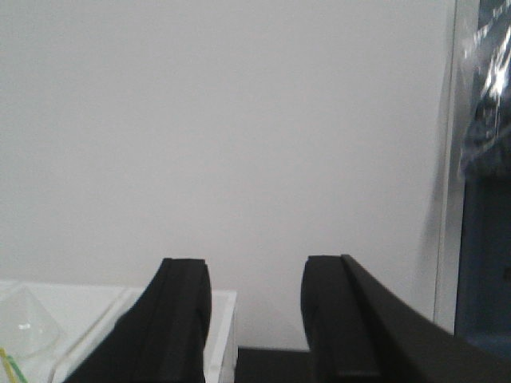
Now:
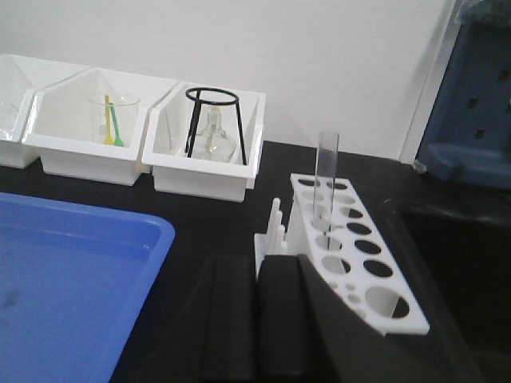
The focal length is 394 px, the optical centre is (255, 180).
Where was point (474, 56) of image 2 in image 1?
[493, 214]
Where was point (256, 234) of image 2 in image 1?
out of view
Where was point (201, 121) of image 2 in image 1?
hidden
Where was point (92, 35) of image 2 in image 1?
[28, 242]
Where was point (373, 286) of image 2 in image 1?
out of view
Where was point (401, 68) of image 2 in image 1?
[404, 235]
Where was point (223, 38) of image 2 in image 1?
[181, 226]
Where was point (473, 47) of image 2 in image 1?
[489, 204]
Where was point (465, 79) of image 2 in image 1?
[490, 242]
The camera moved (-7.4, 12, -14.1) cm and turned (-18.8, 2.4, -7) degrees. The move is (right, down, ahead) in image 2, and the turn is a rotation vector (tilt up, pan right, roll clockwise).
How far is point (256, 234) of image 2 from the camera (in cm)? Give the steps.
In image 1: out of view, so can't triangulate
Depth by eye ≈ 49.1 cm
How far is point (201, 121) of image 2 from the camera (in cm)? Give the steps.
In image 1: hidden, so can't triangulate
Depth by eye ≈ 59.2 cm
